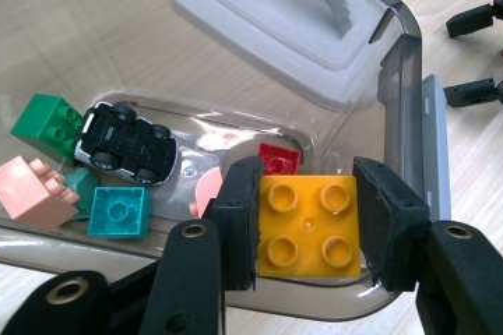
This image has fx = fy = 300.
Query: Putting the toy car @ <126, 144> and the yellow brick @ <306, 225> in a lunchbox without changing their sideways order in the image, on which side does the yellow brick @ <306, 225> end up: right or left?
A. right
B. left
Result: A
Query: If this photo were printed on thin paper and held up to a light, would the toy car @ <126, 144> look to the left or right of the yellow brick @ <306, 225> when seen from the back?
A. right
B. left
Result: A
